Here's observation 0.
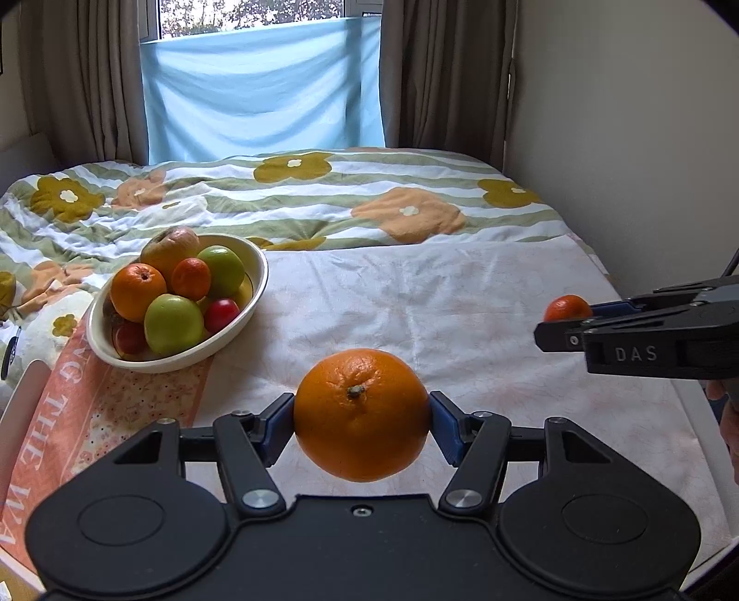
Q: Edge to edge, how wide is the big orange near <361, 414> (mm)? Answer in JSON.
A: {"result_mm": 53}
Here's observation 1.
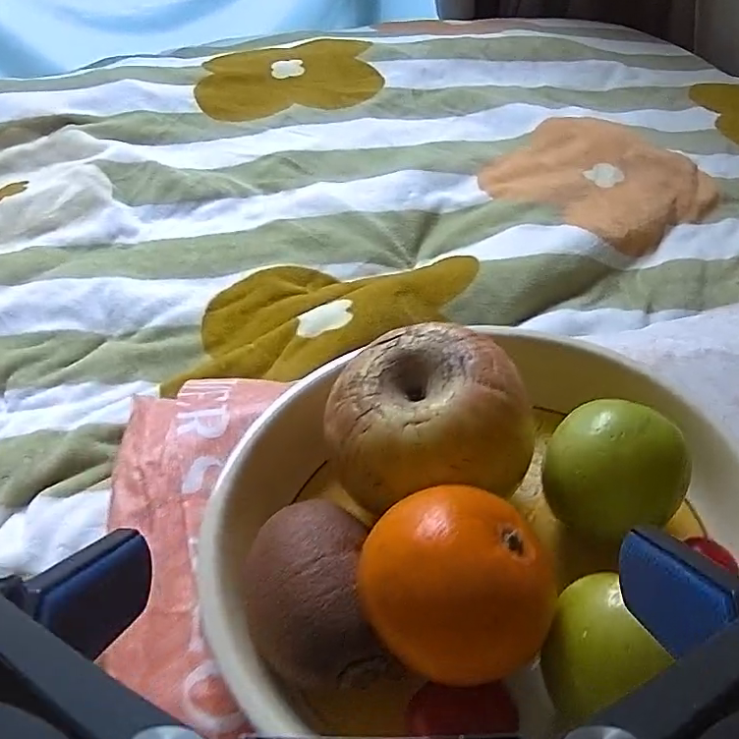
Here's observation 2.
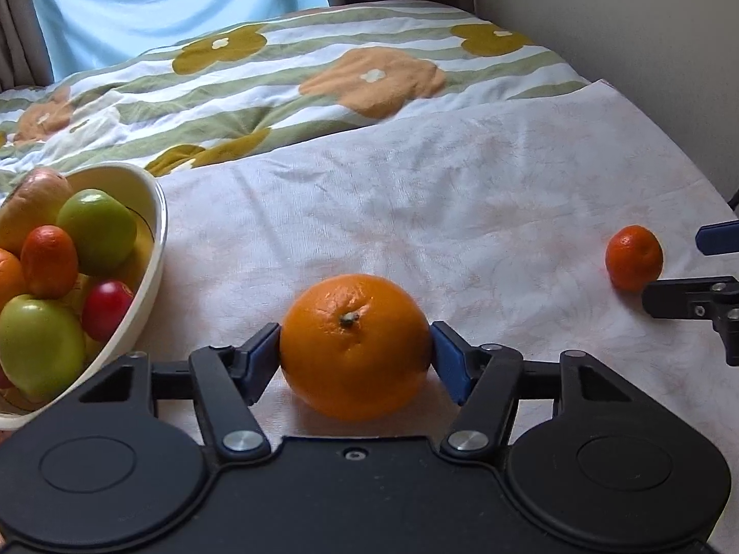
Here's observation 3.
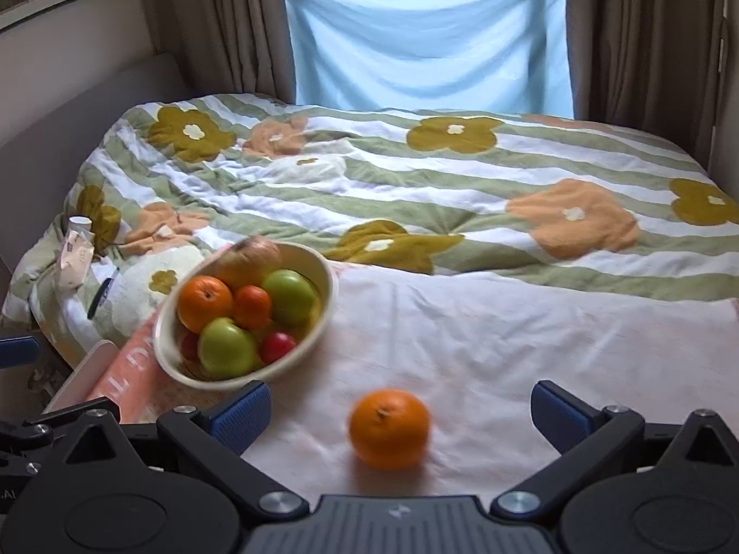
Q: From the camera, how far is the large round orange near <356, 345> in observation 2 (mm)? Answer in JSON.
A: {"result_mm": 121}
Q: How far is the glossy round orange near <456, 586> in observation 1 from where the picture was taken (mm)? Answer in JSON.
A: {"result_mm": 178}
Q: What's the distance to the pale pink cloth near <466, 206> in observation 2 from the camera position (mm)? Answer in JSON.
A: {"result_mm": 225}
